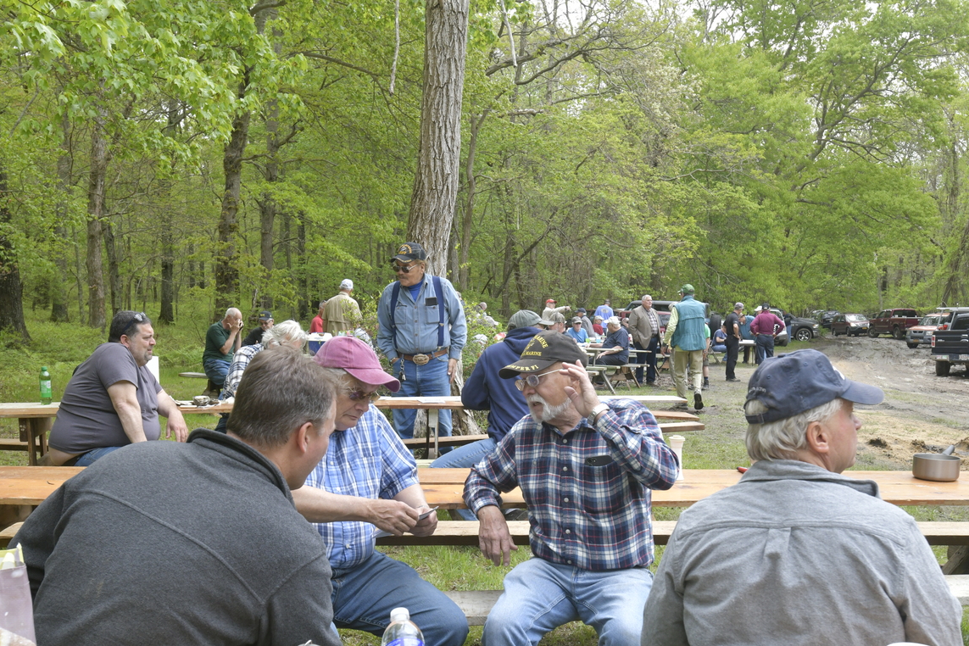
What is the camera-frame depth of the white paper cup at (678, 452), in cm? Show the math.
Edges: (676, 434), (676, 468)
Actual span across the view ≈ 16.2 cm
Span in the image = 468 - 434 = 34 px
Focal length ≈ 830 px
Depth = focal length * actual span / span in the image = 830 * 16.2 / 34 = 395.5 cm
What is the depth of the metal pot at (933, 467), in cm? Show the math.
Edges: (912, 465), (960, 469)
Actual span across the view ≈ 23.9 cm
Span in the image = sqrt((960 - 912)^2 + (469 - 465)^2) = 48 px
Depth = focal length * actual span / span in the image = 830 * 23.9 / 48 = 413.3 cm
